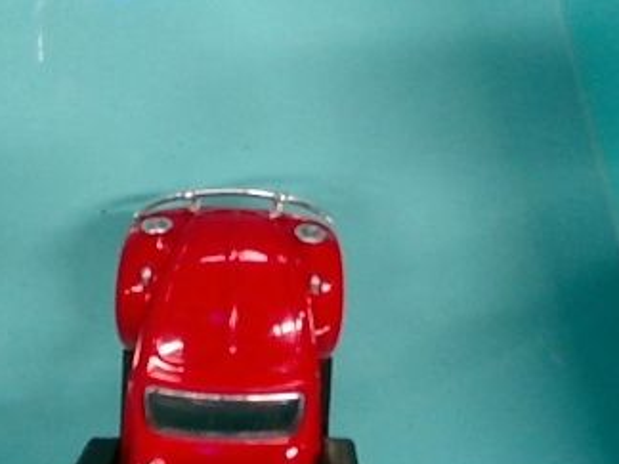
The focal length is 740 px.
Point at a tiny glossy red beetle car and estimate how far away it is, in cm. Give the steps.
Location: (232, 275)
Opposite edges: (123, 427), (325, 432)
Apparent span = sqrt((325 - 123)^2 + (432 - 427)^2) = 202 px
Actual span ≈ 3.7 cm
Distance = focal length * actual span / apparent span = 740 * 3.7 / 202 = 13.6 cm
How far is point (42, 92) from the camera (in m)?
0.172
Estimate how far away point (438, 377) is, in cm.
21.7
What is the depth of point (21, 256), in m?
0.184
